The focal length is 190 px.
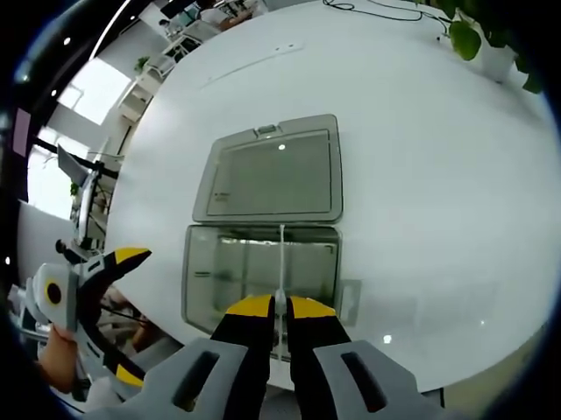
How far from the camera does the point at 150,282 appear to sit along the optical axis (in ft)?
0.905

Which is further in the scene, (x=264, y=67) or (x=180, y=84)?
(x=180, y=84)

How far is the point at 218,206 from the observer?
20.1 cm

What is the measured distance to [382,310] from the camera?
0.449 feet

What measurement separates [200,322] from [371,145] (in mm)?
273

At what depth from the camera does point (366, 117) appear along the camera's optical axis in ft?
0.606

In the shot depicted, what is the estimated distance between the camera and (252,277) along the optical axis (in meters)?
0.194

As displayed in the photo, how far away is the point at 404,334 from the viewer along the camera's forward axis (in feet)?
0.392

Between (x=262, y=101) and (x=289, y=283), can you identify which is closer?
(x=289, y=283)

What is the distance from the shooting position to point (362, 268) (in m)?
0.155

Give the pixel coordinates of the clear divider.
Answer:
(280, 262)

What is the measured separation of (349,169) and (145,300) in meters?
0.424

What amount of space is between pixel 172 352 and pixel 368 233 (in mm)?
337

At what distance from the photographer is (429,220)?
137mm

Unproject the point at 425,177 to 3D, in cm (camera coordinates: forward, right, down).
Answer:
(14.5, 14.7, -3.8)

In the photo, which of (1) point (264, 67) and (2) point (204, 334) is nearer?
(2) point (204, 334)

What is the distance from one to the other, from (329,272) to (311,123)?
0.499ft

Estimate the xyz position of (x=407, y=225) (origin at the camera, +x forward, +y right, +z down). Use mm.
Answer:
(146, 118, 10)
